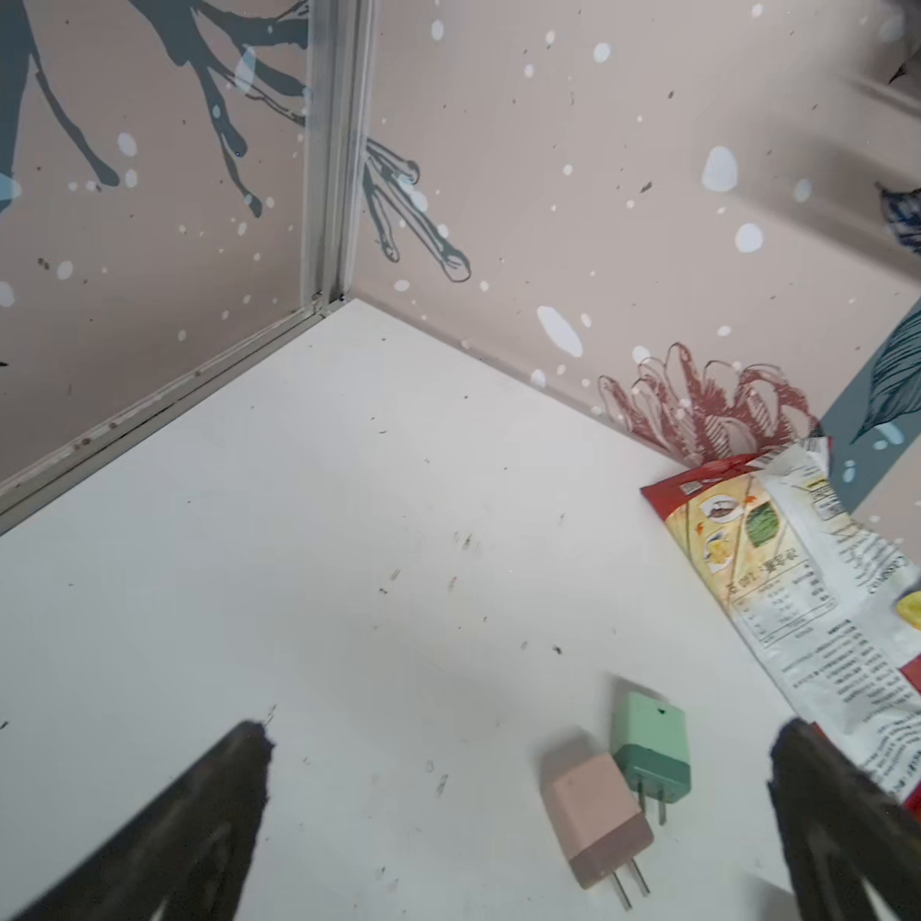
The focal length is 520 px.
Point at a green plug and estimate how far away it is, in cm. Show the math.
Pixel: (650, 737)
Edges: (615, 760), (688, 753)
Apparent size = √((688 − 615)² + (760 − 753)²) = 73 px
Physical size ≈ 4.4 cm
Distance from the camera = focal length × physical size ÷ apparent size = 520 × 4.4 ÷ 73 = 31.3 cm
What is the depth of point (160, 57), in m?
0.346
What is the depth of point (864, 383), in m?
0.498
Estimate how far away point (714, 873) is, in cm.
29.0
